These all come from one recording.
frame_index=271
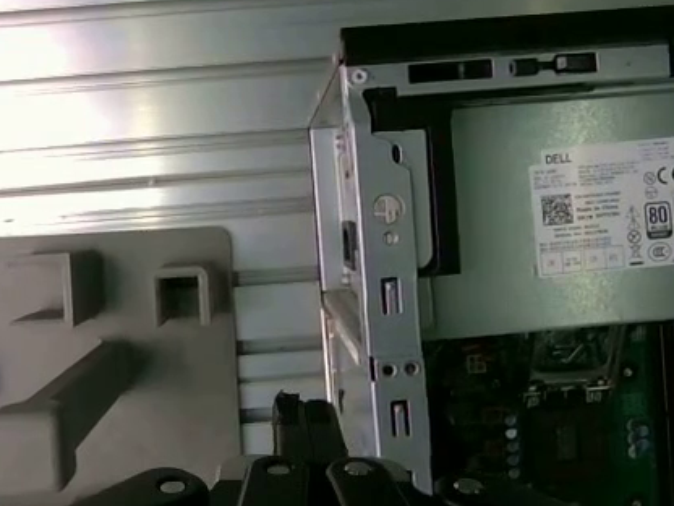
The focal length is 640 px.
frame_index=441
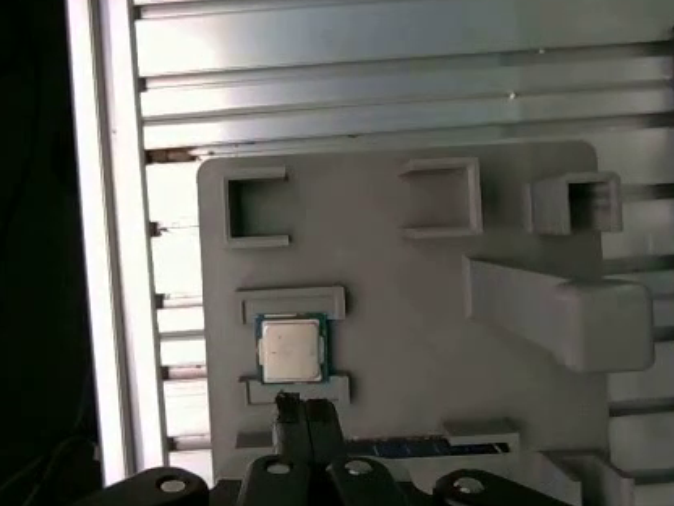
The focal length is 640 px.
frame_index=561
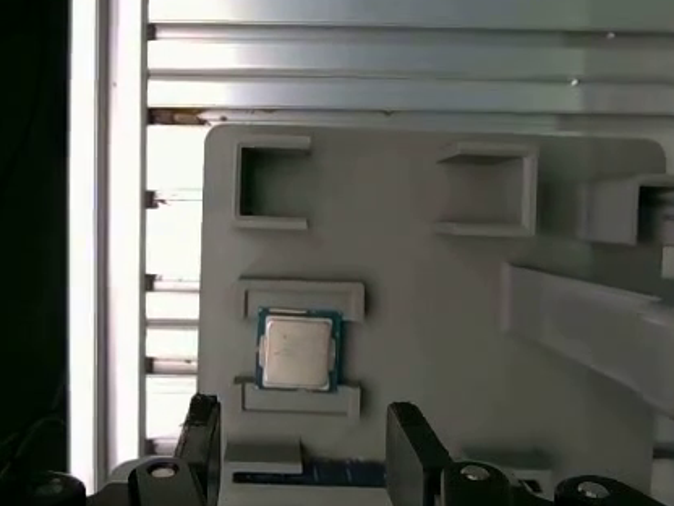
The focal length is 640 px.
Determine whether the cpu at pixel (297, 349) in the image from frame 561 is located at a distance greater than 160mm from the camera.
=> Yes.
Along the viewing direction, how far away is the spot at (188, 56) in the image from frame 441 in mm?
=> 343
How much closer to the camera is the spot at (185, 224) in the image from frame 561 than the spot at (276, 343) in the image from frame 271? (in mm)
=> 68
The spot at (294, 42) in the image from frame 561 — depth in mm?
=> 302
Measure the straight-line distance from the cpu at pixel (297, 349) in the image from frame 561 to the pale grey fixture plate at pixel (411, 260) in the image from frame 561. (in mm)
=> 67
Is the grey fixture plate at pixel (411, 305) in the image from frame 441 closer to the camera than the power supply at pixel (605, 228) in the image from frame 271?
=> No.
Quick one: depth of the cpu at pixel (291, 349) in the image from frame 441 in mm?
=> 338
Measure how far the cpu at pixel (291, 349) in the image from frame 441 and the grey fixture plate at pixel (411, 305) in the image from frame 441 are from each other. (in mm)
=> 70
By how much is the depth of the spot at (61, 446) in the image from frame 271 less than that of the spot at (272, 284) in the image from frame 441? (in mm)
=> 126
